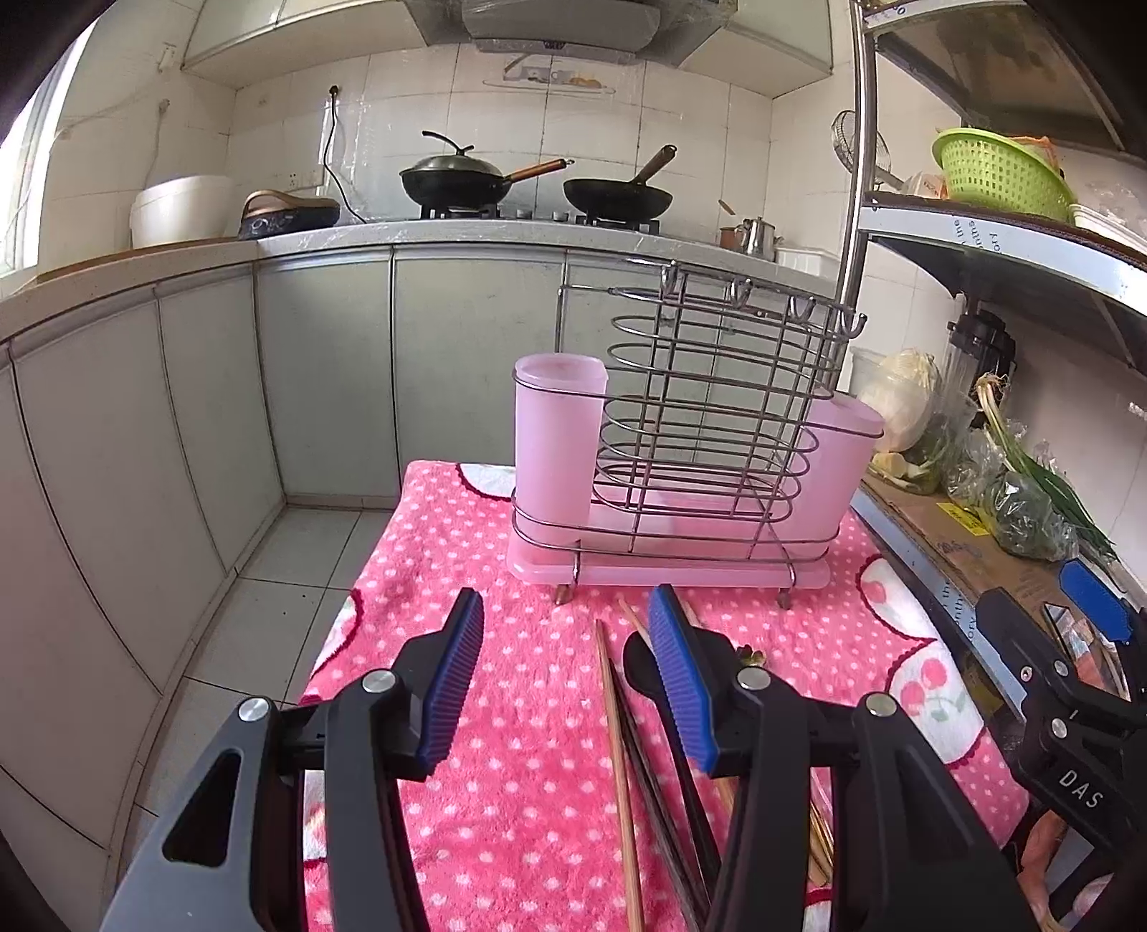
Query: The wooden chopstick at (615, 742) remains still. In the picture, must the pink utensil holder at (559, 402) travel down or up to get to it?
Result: down
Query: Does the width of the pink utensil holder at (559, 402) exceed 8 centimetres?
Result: no
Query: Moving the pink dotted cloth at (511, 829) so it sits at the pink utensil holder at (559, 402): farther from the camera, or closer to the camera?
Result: farther
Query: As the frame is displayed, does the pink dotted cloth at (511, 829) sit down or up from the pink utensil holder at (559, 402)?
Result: down
